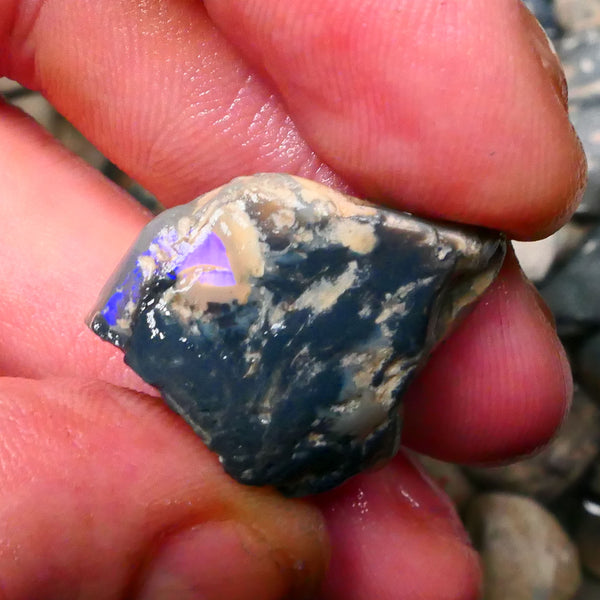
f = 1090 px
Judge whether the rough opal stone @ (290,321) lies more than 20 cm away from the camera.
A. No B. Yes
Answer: A
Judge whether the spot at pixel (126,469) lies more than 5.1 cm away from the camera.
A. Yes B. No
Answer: A
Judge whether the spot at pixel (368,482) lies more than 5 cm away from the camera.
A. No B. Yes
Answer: B
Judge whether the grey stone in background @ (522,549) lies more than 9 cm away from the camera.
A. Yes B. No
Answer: A
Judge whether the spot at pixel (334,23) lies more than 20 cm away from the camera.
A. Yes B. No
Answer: B
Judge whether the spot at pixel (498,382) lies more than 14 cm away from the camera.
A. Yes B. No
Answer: B
